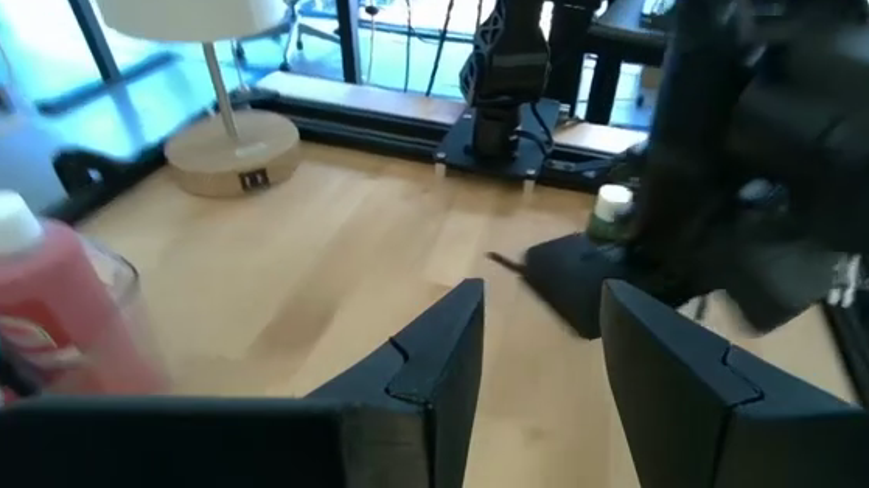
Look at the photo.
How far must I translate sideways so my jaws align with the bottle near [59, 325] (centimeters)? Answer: 25.3 to the left
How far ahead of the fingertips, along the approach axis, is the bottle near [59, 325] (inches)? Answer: 5.6
